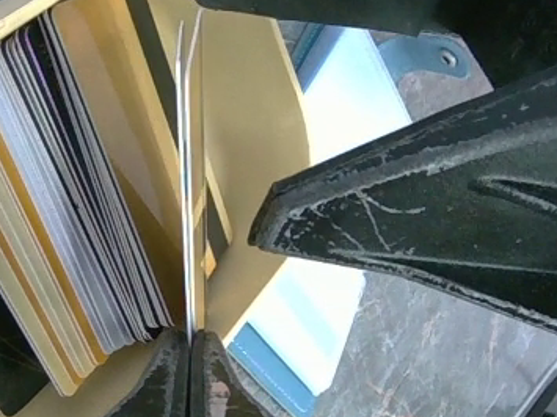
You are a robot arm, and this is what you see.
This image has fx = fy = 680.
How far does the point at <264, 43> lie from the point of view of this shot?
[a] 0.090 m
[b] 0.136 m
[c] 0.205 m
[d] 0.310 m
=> c
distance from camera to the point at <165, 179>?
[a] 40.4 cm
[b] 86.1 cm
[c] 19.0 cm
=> c
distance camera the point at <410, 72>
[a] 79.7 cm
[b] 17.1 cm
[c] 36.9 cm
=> c
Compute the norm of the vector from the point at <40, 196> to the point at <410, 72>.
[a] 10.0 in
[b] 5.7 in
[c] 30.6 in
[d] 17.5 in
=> a
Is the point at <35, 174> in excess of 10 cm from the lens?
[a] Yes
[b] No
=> a
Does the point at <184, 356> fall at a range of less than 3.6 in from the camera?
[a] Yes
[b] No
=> b
